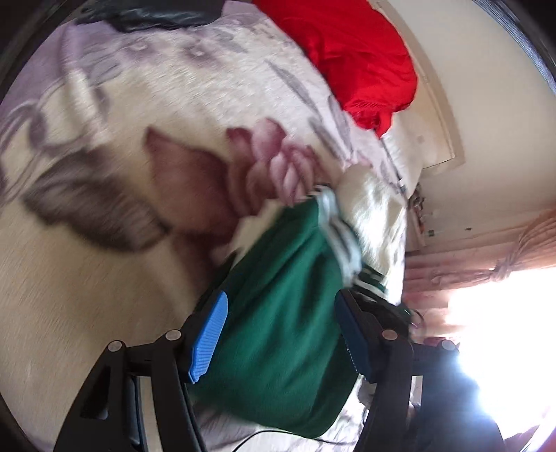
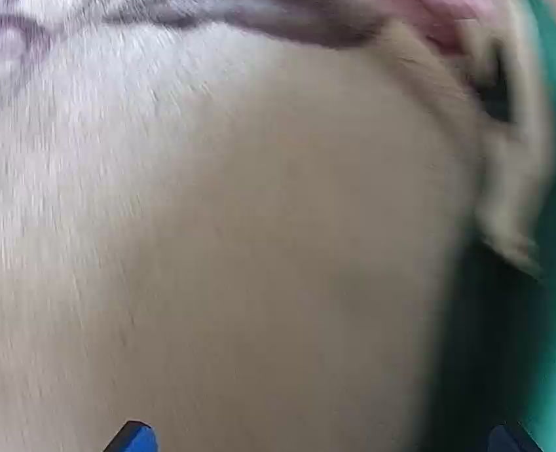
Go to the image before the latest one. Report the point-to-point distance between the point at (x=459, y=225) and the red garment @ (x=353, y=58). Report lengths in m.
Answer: 1.97 meters.
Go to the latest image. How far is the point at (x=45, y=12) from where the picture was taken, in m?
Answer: 0.23 meters.
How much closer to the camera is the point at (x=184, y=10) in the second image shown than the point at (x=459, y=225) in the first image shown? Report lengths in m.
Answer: 1.38 meters.
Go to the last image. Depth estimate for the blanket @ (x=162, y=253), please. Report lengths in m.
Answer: 0.19 meters.
